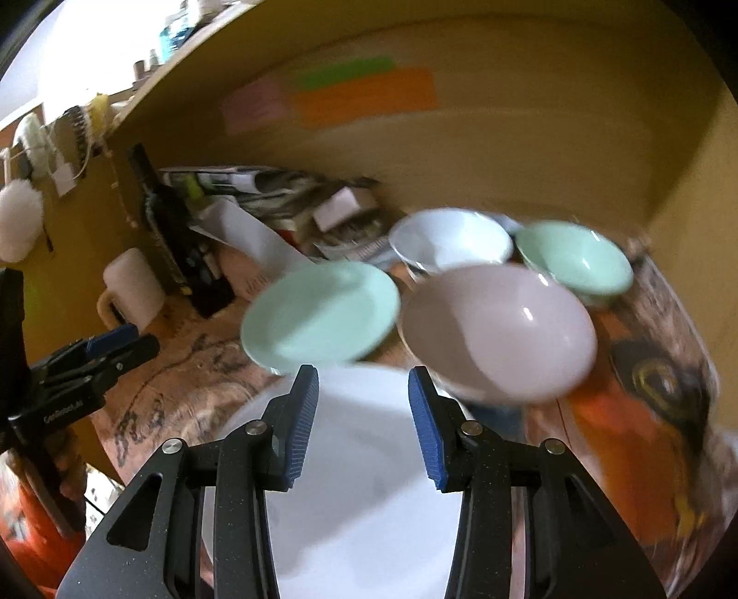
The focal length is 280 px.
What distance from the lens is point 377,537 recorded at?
0.439 ft

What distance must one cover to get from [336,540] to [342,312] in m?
0.24

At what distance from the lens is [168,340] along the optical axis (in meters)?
0.38

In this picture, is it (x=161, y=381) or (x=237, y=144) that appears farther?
(x=237, y=144)

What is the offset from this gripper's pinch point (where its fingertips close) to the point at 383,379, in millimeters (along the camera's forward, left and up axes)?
(71, -16, -17)

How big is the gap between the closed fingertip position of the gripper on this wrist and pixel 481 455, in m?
0.07

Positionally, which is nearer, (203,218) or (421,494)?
(421,494)

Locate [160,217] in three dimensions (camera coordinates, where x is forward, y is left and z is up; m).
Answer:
(0.305, 0.273, 0.120)

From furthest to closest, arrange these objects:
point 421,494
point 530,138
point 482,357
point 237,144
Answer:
point 237,144
point 530,138
point 482,357
point 421,494

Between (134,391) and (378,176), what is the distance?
46.8 cm

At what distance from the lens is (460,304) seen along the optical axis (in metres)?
0.26

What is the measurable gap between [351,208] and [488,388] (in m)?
0.28

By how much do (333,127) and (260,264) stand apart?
23.1 centimetres

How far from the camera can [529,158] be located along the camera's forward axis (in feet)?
0.93

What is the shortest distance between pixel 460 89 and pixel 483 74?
39mm

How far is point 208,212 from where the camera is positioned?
0.35 m

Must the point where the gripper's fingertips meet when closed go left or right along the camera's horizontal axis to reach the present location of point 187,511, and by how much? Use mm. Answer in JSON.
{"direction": "left", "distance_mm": 43}

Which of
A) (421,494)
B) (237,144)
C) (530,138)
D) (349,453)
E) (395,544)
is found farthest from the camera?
(237,144)

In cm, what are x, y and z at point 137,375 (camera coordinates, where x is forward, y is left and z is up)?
(31.3, 32.7, -10.3)

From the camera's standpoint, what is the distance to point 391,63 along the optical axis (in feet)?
0.88

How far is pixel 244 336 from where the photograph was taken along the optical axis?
0.30 m

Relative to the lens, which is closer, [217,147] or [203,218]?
[203,218]

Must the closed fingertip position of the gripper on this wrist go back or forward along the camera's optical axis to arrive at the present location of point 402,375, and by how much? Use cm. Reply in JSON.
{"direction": "forward", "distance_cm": 6.6}

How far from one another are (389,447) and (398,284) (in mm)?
205

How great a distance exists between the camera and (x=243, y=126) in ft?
1.34

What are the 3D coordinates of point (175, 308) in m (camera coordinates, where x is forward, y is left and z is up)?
(0.402, 0.308, -0.006)

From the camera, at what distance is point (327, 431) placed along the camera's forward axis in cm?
20.2
